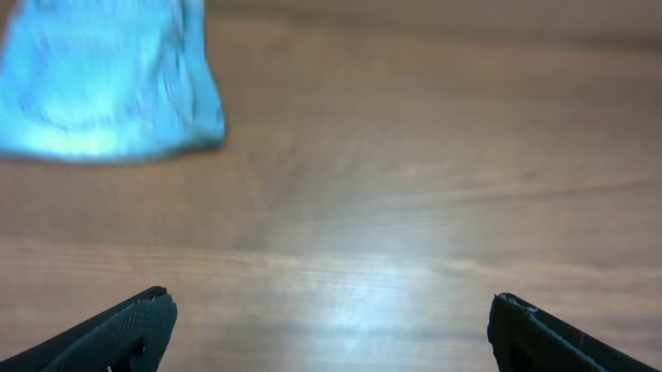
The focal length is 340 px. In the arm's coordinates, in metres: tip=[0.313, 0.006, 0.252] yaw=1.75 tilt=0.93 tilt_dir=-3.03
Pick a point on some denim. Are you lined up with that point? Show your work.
Denim: pixel (103, 84)
Where the gripper would land if lowered vertically: (305, 340)
Gap right in the image ≈ -0.253 m
Gap up in the image ≈ 0.275 m
Image right, in the arm's axes = (cos(yaw), sin(yaw)) = (cos(1.75), sin(1.75)) = (-0.178, 0.984)
Image up, in the arm's axes = (-sin(yaw), cos(yaw)) = (-0.984, -0.178)
Move = gap right × image right + gap up × image up = -0.253 × (-0.178, 0.984) + 0.275 × (-0.984, -0.178) = (-0.226, -0.298) m
New position = tip + move = (0.313, 0.006) + (-0.226, -0.298) = (0.087, -0.292) m
Length of the move = √((-0.226)² + (-0.298)²) = 0.374 m
Lined up (within 0.02 m)? 0.374 ≥ 0.02, so no
